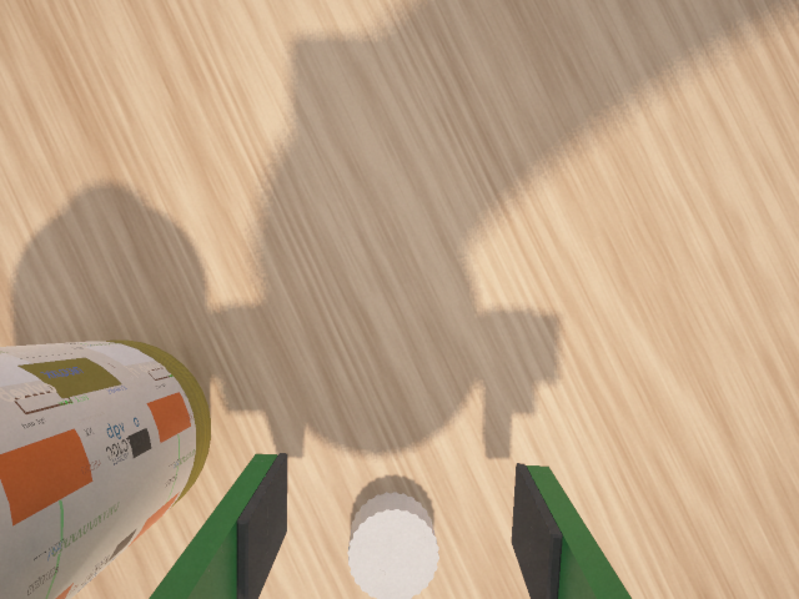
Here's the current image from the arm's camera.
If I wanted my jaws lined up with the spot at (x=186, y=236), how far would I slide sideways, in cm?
left 7.4 cm
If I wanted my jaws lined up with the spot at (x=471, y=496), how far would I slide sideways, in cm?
right 2.4 cm
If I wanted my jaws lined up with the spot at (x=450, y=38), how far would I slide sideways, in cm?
right 1.7 cm
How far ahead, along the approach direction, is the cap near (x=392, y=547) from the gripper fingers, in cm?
1.6 cm
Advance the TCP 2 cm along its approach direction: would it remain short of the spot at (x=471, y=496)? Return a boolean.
true
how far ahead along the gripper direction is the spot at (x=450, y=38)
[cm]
5.9 cm
